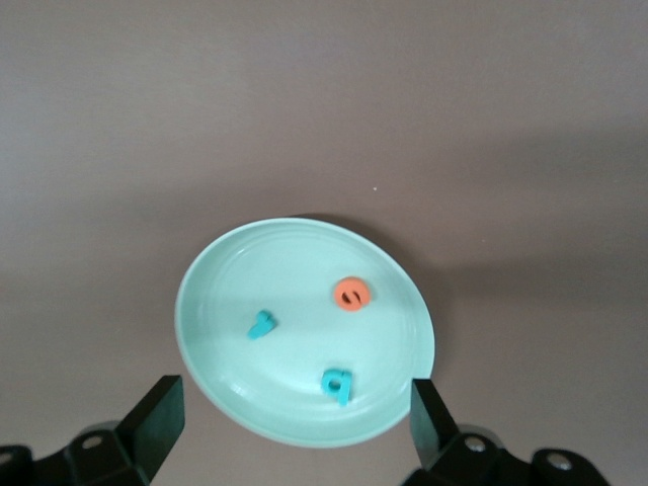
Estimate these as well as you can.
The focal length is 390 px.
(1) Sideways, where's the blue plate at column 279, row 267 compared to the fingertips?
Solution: left 2.4 centimetres
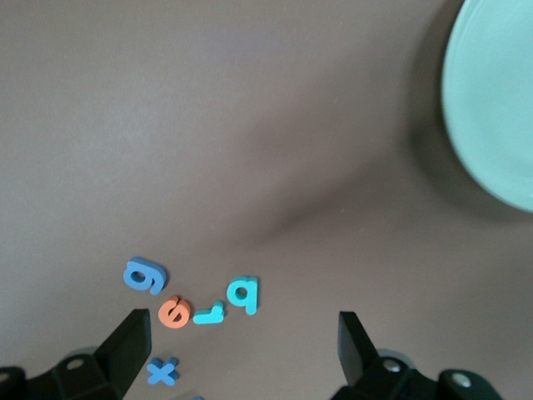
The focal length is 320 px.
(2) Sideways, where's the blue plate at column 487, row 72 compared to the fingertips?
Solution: right 16.5 centimetres
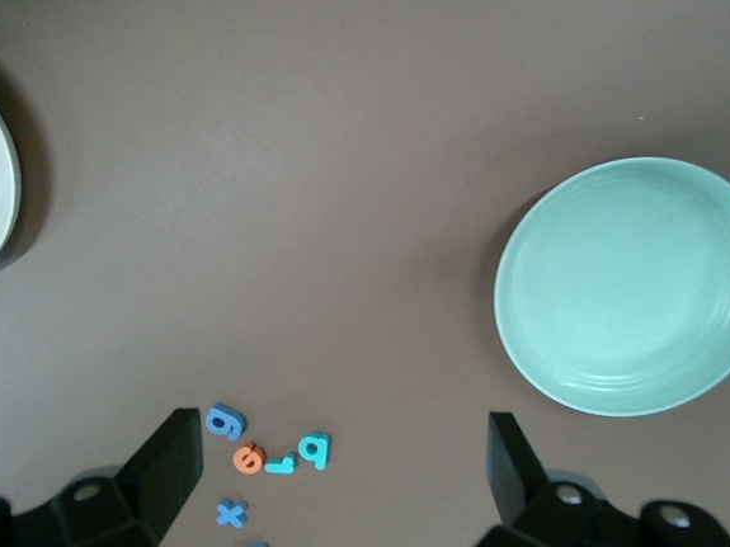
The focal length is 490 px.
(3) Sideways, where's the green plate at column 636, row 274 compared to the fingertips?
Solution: right 20.8 centimetres
